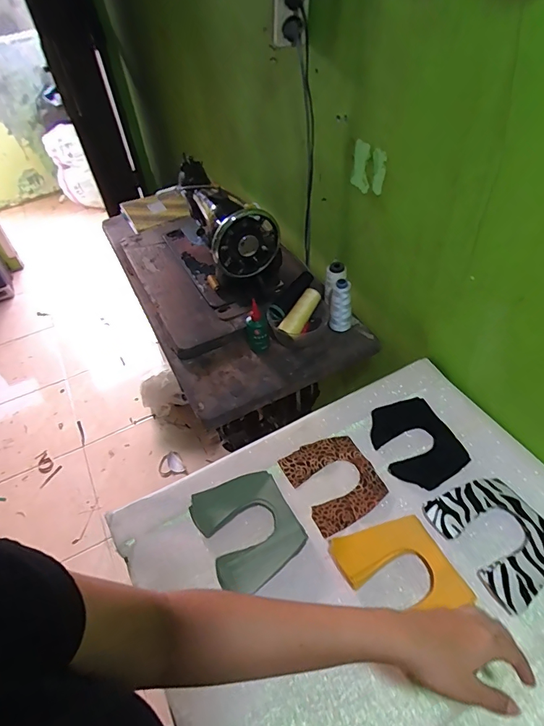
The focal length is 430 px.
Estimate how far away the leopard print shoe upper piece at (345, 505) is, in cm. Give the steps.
Edge pixels: (303, 445), (351, 525)
Actual size ≈ 14.3 cm
Size in pixels = √((351 - 303)² + (525 - 445)²) = 93 px
Distance from the camera = focal length × actual size / size in pixels = 430 × 14.3 / 93 = 66.1 cm
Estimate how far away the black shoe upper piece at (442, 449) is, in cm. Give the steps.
Edge pixels: (377, 408), (439, 486)
Actual size ≈ 16.0 cm
Size in pixels = √((439 - 377)² + (486 - 408)²) = 100 px
Distance from the camera = focal length × actual size / size in pixels = 430 × 16.0 / 100 = 68.8 cm
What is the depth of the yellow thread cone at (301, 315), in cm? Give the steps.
Edge pixels: (318, 291), (286, 334)
Actual size ≈ 10.5 cm
Size in pixels = √((318 - 286)² + (334 - 291)²) = 54 px
Distance from the camera = focal length × actual size / size in pixels = 430 × 10.5 / 54 = 83.6 cm
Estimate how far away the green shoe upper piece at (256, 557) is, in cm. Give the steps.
Edge pixels: (212, 487), (257, 592)
Actual size ≈ 16.1 cm
Size in pixels = √((257 - 212)² + (592 - 487)²) = 114 px
Distance from the camera = focal length × actual size / size in pixels = 430 × 16.1 / 114 = 60.7 cm
